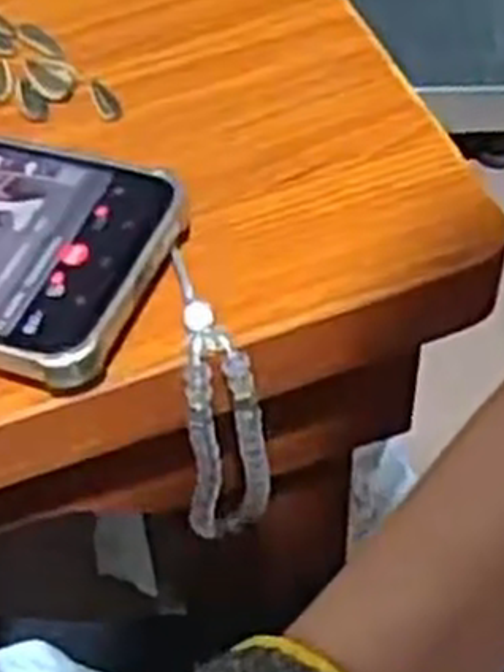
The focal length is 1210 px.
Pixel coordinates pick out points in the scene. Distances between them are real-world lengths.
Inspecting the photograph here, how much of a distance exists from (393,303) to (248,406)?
0.06 meters

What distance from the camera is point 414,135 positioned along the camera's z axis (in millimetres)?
413

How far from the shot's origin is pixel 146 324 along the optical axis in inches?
14.38

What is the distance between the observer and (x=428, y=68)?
122.8 centimetres

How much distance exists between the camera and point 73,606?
1.747 feet

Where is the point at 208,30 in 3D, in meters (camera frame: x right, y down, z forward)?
(-0.017, -0.112, 0.456)

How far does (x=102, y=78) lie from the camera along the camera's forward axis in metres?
0.44

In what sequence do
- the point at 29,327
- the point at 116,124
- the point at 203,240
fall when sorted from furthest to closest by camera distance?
the point at 116,124, the point at 203,240, the point at 29,327

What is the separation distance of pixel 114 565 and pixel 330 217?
0.704 ft

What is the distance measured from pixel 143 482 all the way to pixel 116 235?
11.2cm

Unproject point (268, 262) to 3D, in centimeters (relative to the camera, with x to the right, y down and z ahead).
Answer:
(0.5, -2.3, 38.1)

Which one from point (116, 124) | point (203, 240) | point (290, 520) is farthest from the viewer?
point (290, 520)

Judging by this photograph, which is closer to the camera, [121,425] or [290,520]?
[121,425]

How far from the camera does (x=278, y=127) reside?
1.378ft

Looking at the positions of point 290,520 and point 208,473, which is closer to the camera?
point 208,473

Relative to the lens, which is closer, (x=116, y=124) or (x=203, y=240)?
(x=203, y=240)

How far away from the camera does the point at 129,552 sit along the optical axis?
530 mm

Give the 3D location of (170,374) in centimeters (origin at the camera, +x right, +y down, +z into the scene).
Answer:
(-2.5, 1.2, 36.0)

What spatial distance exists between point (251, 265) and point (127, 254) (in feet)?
0.14

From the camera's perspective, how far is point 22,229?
370 mm

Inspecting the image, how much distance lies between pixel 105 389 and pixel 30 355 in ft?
0.09

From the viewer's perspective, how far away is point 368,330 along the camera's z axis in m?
0.38

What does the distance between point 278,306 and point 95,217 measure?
0.203 ft
